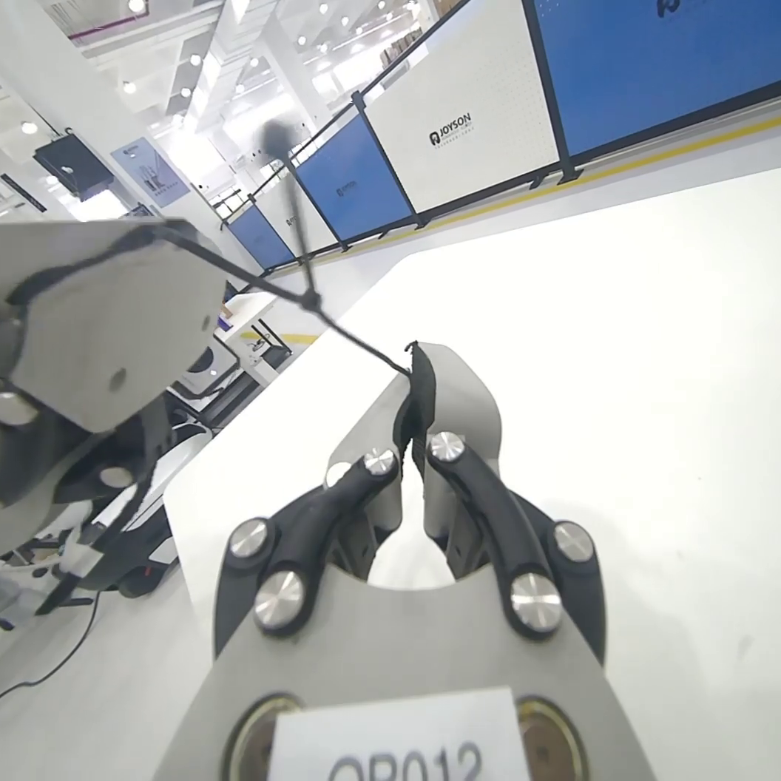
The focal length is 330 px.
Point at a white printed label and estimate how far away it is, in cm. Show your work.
Pixel: (464, 736)
Edges: (274, 734), (519, 734)
Size in the image = 519 − 274 = 245 px
Physical size ≈ 3.2 cm
Distance = focal length × physical size / size in the image = 330 × 3.2 / 245 = 4.3 cm
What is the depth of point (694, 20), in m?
1.255
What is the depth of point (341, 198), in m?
2.869
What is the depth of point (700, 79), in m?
1.368
